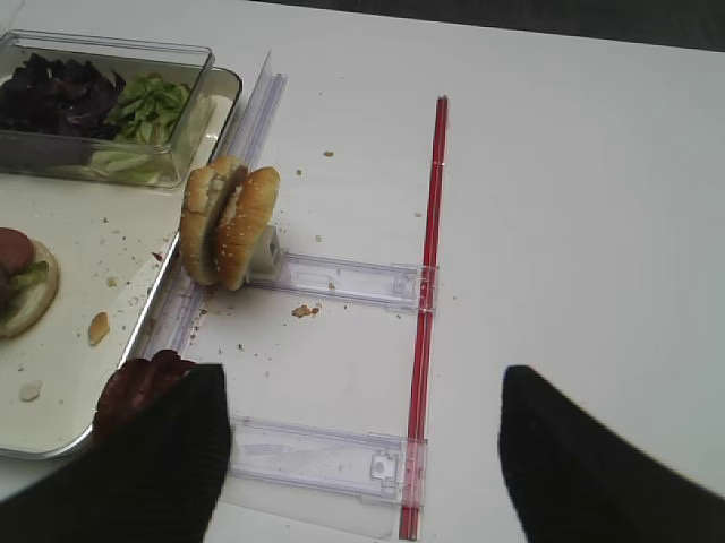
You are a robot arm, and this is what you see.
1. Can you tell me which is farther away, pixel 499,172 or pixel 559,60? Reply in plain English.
Looks like pixel 559,60.
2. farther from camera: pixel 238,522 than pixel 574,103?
No
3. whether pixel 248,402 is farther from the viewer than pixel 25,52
No
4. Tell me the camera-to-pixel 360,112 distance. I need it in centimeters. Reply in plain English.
I'd estimate 52.4 centimetres.
